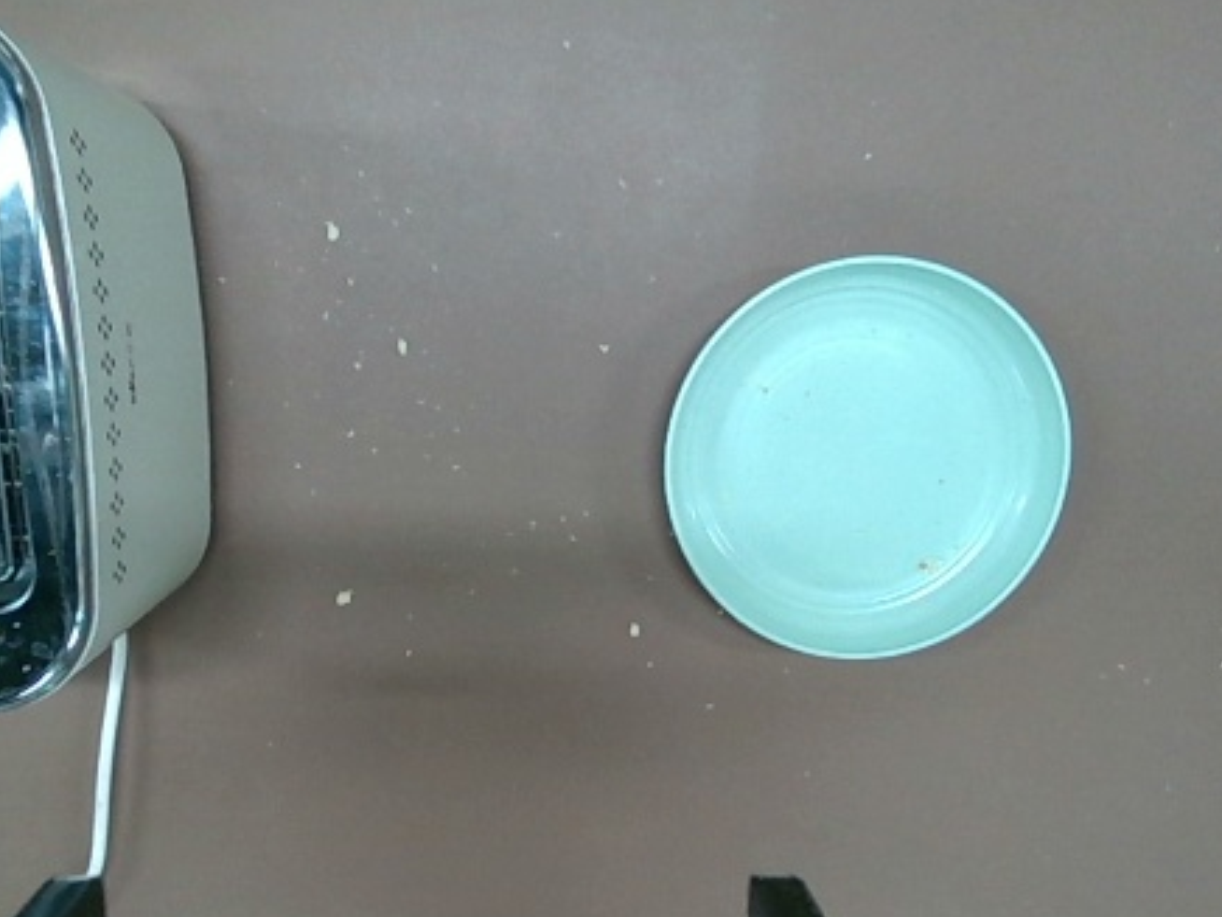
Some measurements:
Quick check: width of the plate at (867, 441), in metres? Just about 0.197 metres.
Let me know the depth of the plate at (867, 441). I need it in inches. Close to 21.2 inches.
